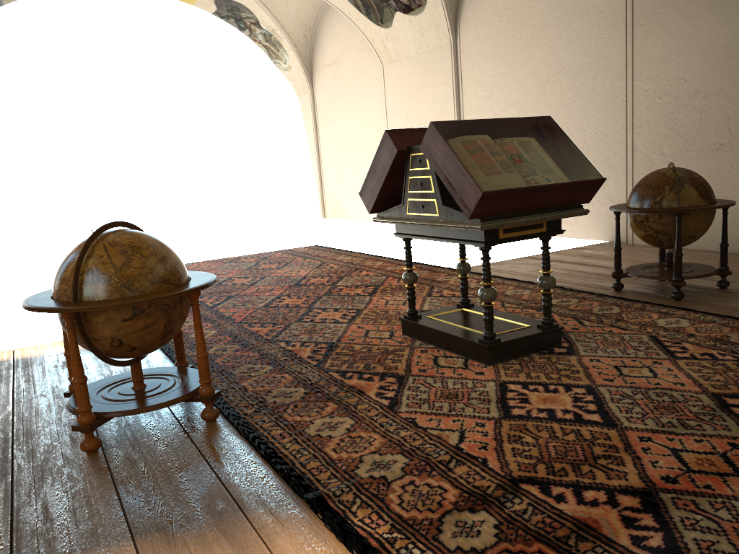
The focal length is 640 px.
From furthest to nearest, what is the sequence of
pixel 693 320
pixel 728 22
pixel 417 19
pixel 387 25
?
1. pixel 387 25
2. pixel 417 19
3. pixel 728 22
4. pixel 693 320

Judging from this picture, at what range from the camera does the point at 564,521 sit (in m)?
2.92

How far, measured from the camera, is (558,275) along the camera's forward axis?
873 cm

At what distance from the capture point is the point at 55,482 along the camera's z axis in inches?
149

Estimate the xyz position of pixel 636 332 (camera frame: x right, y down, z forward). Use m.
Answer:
(2.39, 0.38, 5.71)

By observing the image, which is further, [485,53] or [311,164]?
[311,164]

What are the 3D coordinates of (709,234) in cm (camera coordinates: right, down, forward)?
(512, -83, 964)

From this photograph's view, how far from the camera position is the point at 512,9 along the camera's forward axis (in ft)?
41.2

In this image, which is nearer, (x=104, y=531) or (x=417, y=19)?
(x=104, y=531)

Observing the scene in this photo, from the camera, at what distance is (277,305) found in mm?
8133

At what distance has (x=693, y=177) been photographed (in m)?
6.85

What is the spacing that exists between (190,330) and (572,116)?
26.7 feet

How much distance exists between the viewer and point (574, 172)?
5029 mm

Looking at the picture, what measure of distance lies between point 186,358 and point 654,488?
432 centimetres

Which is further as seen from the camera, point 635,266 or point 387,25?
point 387,25

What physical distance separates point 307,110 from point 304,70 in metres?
1.36

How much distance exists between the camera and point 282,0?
1875 cm

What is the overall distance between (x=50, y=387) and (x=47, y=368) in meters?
0.66

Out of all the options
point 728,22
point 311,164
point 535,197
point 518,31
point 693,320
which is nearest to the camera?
point 535,197

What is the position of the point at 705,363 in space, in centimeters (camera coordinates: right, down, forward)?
(251, 55, 479)

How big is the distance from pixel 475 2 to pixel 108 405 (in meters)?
12.1

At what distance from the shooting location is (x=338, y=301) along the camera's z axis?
316 inches

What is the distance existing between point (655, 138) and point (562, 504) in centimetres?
869
